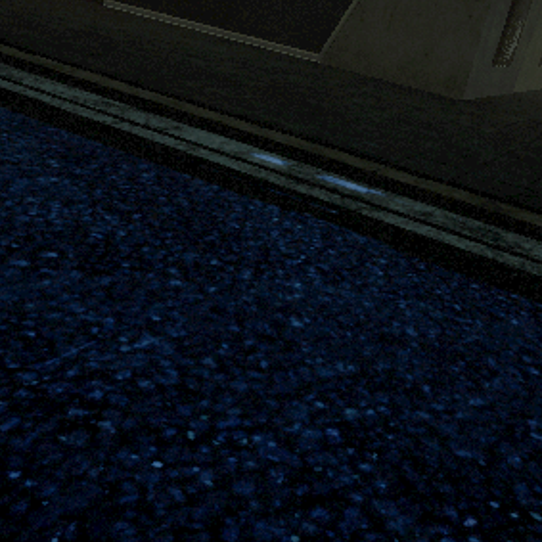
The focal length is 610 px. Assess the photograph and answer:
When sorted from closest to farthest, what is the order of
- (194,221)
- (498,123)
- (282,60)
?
1. (194,221)
2. (498,123)
3. (282,60)

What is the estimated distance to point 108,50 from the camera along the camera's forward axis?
674cm

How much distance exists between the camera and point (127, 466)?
1.31 metres

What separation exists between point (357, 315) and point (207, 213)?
1.03 m

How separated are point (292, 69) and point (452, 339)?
21.6 feet

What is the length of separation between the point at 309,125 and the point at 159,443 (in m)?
4.01

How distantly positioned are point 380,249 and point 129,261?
118 centimetres

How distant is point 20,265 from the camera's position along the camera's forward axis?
2144 millimetres

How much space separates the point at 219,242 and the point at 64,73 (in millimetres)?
3413

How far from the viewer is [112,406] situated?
1503 mm

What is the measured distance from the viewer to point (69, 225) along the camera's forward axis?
2.54 metres

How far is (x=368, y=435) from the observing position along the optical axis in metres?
1.56

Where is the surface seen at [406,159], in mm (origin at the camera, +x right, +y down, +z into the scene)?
(974, -744, 4572)

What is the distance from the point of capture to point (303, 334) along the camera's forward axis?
2019mm

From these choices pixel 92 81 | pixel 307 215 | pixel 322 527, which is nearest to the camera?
pixel 322 527

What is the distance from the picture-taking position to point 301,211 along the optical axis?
3222mm

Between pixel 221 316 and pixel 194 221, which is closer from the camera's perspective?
pixel 221 316

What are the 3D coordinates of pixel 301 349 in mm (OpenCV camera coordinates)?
(98, 257, 1922)

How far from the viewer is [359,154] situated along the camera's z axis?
4502mm

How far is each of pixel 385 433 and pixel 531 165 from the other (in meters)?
4.31

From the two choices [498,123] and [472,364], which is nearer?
[472,364]

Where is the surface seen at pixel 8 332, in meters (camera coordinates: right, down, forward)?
(-0.73, 0.18, 1.75)

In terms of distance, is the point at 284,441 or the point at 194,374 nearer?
the point at 284,441
